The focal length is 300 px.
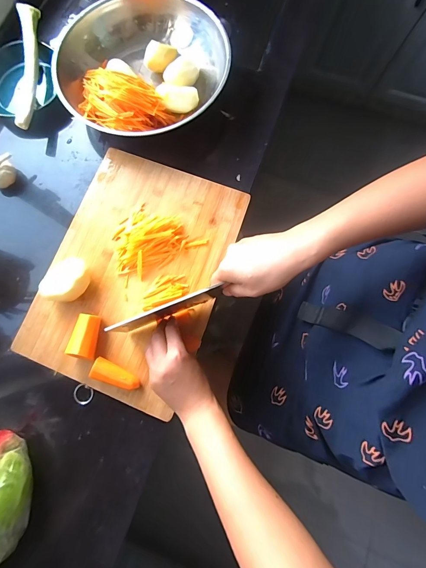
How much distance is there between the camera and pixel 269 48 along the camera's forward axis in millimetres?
556

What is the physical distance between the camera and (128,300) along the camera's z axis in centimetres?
47.7

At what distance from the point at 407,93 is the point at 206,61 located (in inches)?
40.18

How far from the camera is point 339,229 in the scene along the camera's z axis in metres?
0.314

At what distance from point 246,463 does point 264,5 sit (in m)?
1.233

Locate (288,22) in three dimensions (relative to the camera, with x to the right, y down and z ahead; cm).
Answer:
(26.2, -90.2, 93.0)

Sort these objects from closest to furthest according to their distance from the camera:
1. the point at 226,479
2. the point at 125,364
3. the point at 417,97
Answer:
the point at 226,479 < the point at 125,364 < the point at 417,97

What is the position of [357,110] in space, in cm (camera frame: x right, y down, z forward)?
(68.6, -83.0, 135.8)

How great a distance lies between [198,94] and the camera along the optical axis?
0.516 meters

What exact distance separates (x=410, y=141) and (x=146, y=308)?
1.634m

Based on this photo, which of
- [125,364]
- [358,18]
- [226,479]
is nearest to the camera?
[226,479]

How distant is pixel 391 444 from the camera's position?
0.349 m

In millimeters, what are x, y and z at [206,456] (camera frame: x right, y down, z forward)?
(-9, 193, 375)

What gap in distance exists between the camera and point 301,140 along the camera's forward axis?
1552mm

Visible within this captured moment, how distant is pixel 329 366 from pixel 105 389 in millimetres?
317

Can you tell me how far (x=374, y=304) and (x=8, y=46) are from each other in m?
0.788

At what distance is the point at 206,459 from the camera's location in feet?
1.230

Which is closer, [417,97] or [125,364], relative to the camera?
[125,364]

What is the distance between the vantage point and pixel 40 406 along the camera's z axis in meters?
0.546

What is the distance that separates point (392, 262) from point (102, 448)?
50.6cm

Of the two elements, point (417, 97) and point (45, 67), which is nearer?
point (45, 67)

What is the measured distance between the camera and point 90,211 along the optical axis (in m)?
0.493
